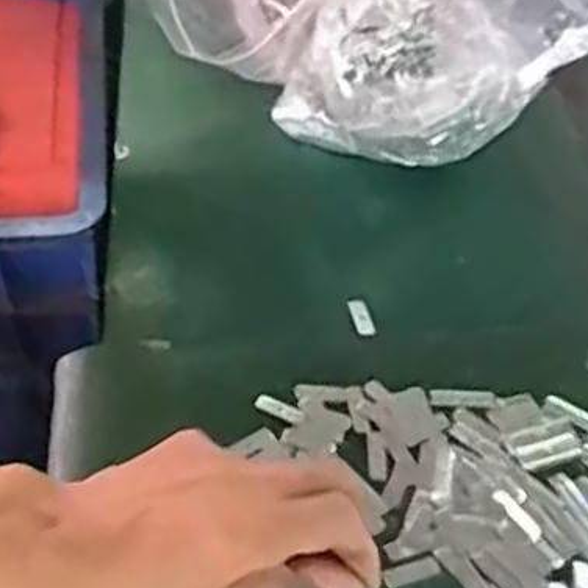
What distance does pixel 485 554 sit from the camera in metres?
0.43

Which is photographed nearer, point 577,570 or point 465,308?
point 577,570

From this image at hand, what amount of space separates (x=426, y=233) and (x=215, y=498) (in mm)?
266

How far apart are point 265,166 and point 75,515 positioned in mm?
296

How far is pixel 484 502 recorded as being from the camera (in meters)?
0.44

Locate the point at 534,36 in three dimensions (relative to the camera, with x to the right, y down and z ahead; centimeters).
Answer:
(12.2, -13.3, 49.0)

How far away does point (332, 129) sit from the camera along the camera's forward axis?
1.875 ft

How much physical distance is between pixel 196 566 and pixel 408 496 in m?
0.13

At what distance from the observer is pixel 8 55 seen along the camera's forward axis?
2.927 ft

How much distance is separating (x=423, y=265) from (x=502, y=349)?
74 mm

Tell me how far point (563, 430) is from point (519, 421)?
0.065 ft

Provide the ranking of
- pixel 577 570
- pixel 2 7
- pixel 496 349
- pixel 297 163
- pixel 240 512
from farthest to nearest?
pixel 2 7 → pixel 297 163 → pixel 496 349 → pixel 577 570 → pixel 240 512

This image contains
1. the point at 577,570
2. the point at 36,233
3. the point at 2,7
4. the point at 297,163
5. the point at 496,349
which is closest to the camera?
the point at 577,570

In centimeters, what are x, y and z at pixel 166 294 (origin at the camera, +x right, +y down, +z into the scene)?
(-7.9, 0.0, 57.0)

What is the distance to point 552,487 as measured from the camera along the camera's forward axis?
0.45 meters

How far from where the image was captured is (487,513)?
439 mm

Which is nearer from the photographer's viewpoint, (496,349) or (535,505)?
(535,505)

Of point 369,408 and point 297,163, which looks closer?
point 369,408

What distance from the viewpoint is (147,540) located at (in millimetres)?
349

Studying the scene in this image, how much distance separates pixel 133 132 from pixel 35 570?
1.030 feet

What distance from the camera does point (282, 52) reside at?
1.893 ft

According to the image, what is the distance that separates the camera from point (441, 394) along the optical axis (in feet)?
1.56

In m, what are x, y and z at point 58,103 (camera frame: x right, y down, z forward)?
(-0.221, -0.178, 0.849)
